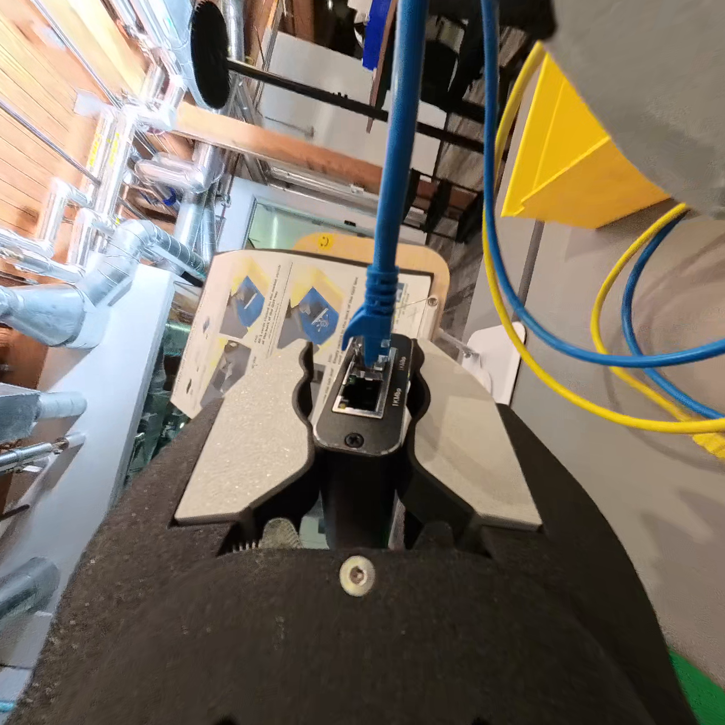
Query: What's the distance to the surface at 646,351 from the camera position (meters)? Reply in plain English.
Result: I'd estimate 0.248 m.
Query: How far away from the viewer does the surface at 670,630 sit (meters)? Reply in plain English.
Result: Maybe 0.190 m.
Query: distance camera the surface at 493,354
I need it in meters. Reply in plain English.
Result: Approximately 0.465 m.
